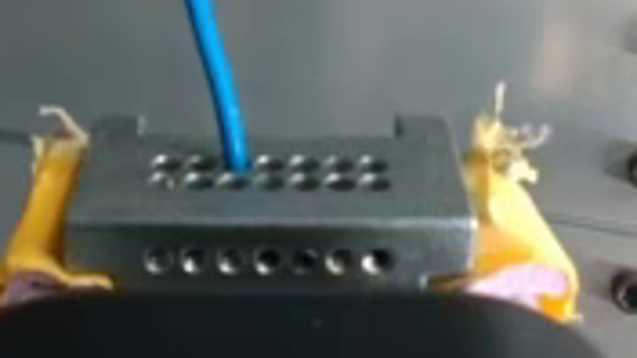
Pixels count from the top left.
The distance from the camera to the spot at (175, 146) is 125mm.
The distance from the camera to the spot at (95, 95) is 294mm.
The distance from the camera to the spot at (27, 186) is 306mm.
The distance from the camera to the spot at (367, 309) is 86mm.
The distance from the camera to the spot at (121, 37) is 289mm.
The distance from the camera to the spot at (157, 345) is 82mm.
